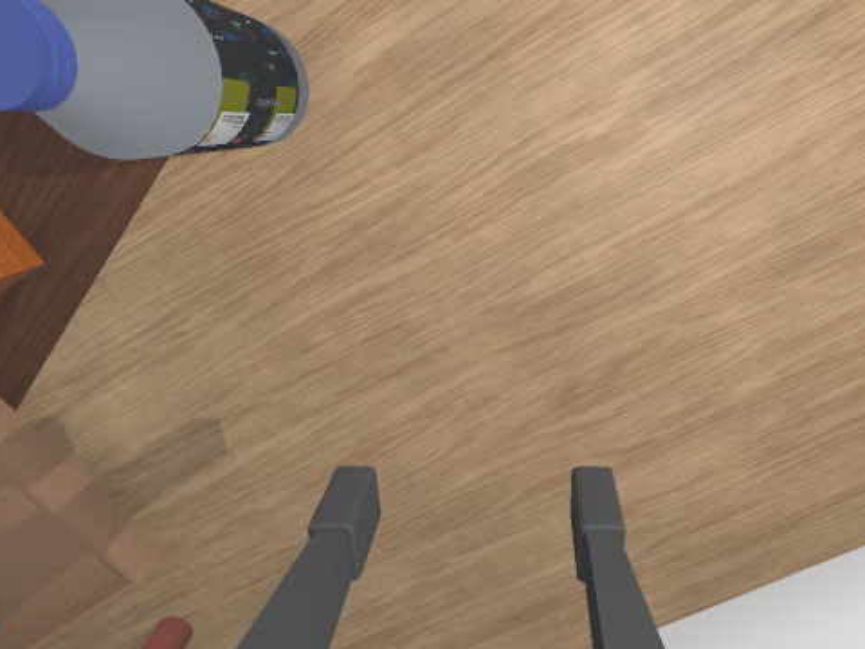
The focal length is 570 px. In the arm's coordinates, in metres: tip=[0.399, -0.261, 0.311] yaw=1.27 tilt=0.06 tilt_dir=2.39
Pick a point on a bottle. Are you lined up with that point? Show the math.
Bottle: pixel (125, 73)
Going straight down, the gripper lands at: (496, 250)
Gap right in the picture: about -0.105 m
Gap up in the picture: about 0.083 m
Picture right, in the arm's axes = (cos(yaw), sin(yaw)) = (cos(1.27), sin(1.27)) = (0.296, 0.955)
Picture up, in the arm's axes = (-sin(yaw), cos(yaw)) = (-0.955, 0.296)
Move = gap right * picture right + gap up * picture up = -0.105 * (0.296, 0.955) + 0.083 * (-0.955, 0.296) = (-0.110, -0.076) m
Goal = tip + move = (0.399, -0.261) + (-0.110, -0.076) = (0.289, -0.337) m
Length of the move = sqrt((-0.110)^2 + (-0.076)^2) = 0.134 m
Lined up (within 0.02 m)? 0.134 >= 0.02, so no
